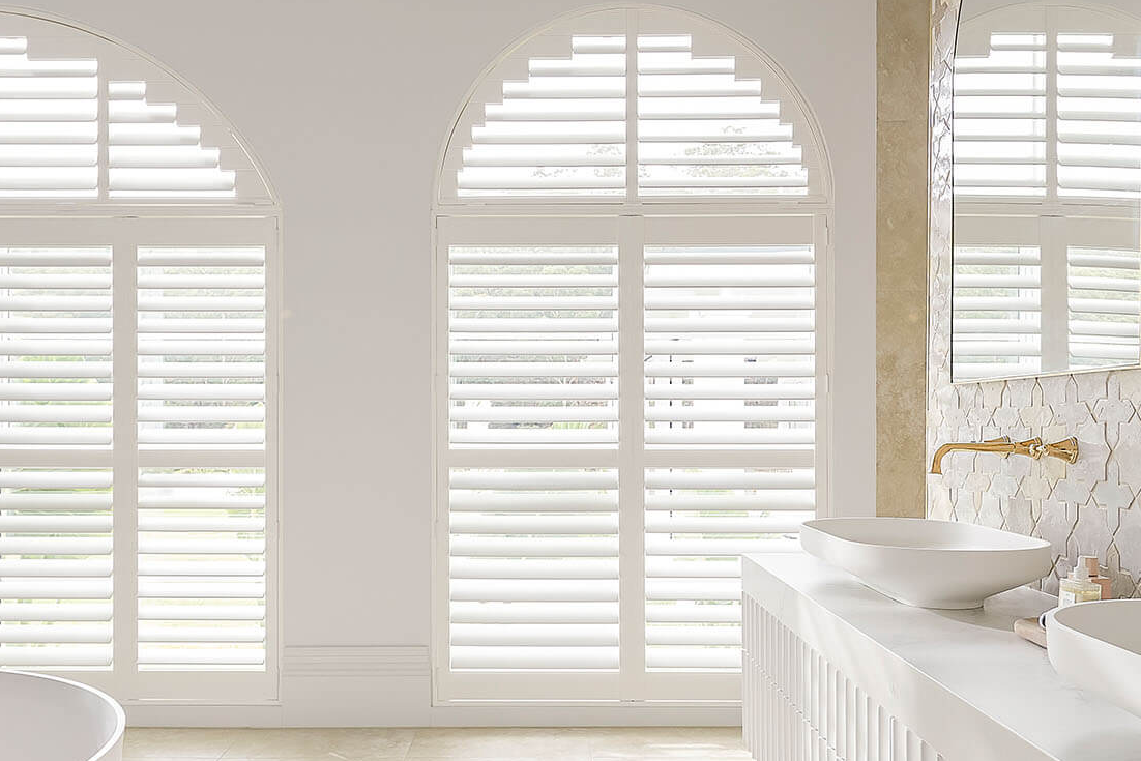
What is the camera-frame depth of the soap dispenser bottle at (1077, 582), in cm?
170.6
